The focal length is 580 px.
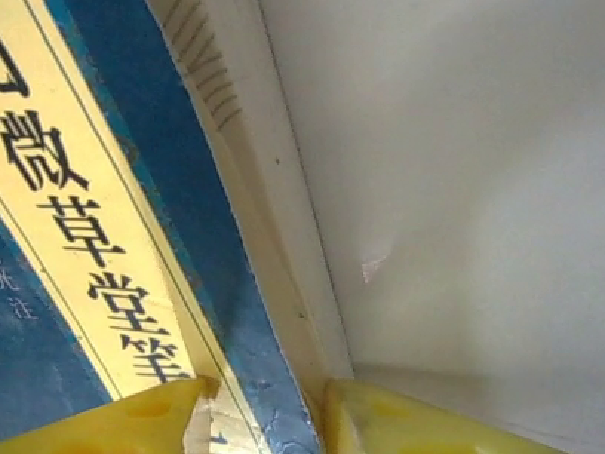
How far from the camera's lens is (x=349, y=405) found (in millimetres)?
83

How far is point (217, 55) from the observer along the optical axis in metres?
0.059

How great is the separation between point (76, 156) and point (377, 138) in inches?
1.44

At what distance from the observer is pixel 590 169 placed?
0.219 ft

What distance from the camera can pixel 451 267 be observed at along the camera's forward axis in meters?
0.080

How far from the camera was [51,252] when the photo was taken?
8.0 cm

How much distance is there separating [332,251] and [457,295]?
18 mm

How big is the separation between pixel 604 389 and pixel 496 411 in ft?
0.052

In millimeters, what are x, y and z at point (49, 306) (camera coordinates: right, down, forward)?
(-39, 12, 88)

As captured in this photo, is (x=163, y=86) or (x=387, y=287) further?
(x=387, y=287)

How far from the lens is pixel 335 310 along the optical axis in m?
0.089

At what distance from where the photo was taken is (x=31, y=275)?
0.084 meters

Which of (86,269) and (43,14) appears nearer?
(43,14)

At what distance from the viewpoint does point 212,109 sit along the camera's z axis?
0.062 metres

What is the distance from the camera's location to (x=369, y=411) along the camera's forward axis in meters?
0.080

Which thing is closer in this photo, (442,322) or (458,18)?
(458,18)

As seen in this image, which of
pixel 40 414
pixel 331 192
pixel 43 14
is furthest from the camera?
pixel 40 414

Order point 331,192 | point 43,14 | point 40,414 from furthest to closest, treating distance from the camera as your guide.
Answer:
point 40,414, point 331,192, point 43,14

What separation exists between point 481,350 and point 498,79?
4.1cm

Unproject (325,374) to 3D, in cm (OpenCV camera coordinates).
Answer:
(0.3, 2.1, 8.4)

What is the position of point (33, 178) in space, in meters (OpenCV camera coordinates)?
(-0.034, -0.006, 0.072)

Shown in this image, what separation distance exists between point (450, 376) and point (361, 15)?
56 mm
